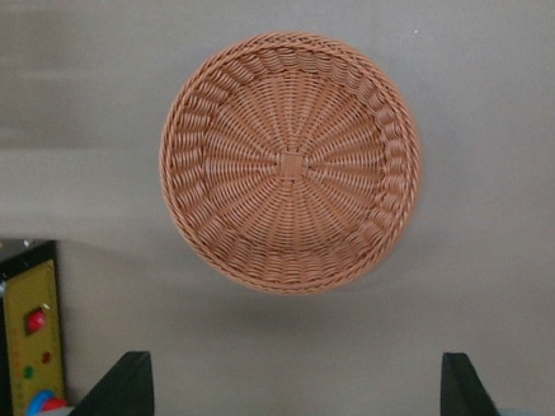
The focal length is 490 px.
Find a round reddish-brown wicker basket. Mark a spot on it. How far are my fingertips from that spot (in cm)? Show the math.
Where the fingertips would meet: at (300, 360), depth ≈ 16.3 cm
Round reddish-brown wicker basket: at (290, 158), depth ≈ 59.0 cm
Forward = object depth - fingertip depth = 59.0 - 16.3 = 42.7 cm
Right of the fingertips ≈ -4.4 cm
Down from the fingertips ≈ -10.5 cm
Distance = sqrt(forward^2 + right^2 + down^2) = sqrt(42.7^2 + (-4.4)^2 + (-10.5)^2) = 44.2 cm
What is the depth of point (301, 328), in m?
0.639
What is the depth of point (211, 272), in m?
0.627
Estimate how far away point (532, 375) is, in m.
0.649
